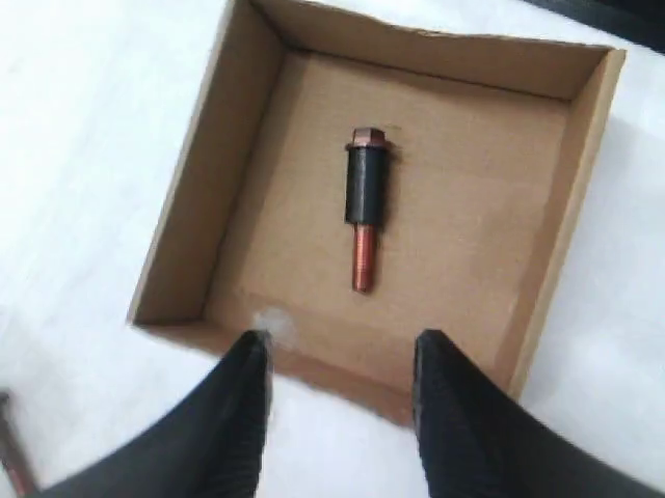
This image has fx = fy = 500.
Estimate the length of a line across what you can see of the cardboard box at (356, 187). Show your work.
Real size ≈ 14.8 cm
Edges: (188, 135), (564, 253)
Size in the image = sqrt((564 - 188)^2 + (253 - 135)^2) = 394 px
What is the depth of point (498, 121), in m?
0.226
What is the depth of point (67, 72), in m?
0.292
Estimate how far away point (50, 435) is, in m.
0.271
